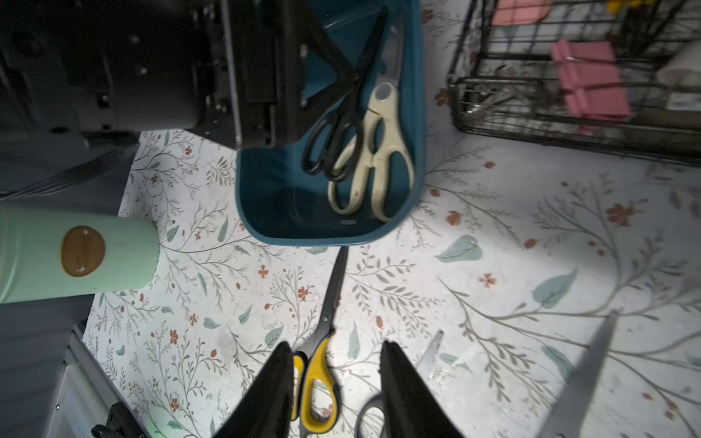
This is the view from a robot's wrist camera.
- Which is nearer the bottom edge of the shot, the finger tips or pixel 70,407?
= pixel 70,407
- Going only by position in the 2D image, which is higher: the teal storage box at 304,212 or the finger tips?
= the teal storage box at 304,212
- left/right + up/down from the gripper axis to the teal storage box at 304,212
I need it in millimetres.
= left by 40, down by 27
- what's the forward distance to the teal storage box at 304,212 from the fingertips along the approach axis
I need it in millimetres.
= 173
